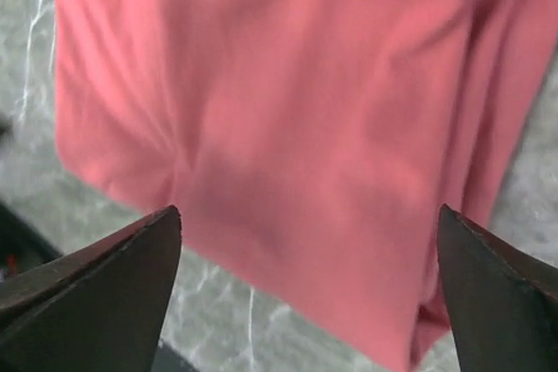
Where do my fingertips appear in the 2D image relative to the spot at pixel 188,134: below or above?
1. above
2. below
2
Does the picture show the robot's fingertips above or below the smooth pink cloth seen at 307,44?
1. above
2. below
2
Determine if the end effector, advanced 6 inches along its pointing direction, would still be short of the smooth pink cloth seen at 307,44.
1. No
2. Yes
1
